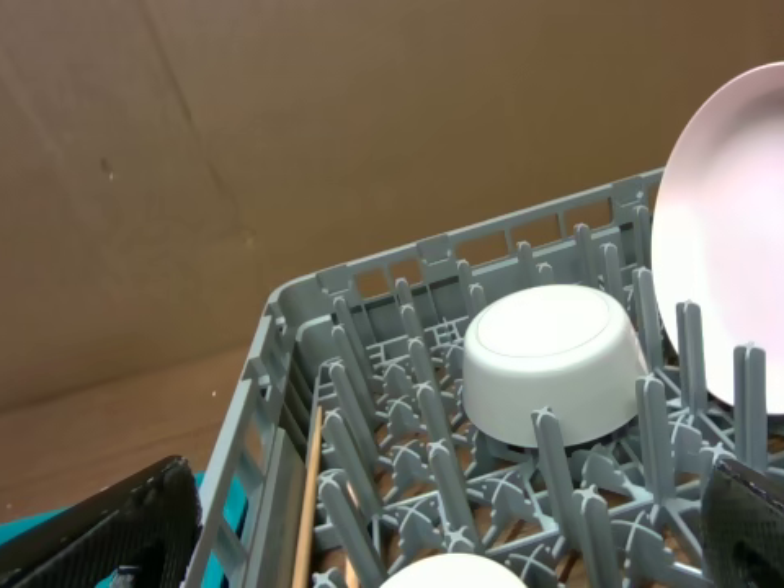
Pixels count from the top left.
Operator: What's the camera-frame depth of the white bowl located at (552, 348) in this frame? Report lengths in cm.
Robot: Around 28.5 cm
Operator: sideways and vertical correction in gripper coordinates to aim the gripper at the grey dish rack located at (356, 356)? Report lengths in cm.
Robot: 8.1 cm left; 17.1 cm down
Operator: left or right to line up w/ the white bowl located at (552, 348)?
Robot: Right
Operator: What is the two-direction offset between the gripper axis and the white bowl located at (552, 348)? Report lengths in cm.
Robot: 5.5 cm right; 7.5 cm down
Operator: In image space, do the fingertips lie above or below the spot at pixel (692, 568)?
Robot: Above
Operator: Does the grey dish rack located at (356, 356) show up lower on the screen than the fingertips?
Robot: No
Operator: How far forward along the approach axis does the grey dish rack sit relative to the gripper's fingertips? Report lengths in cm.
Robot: Around 32.4 cm
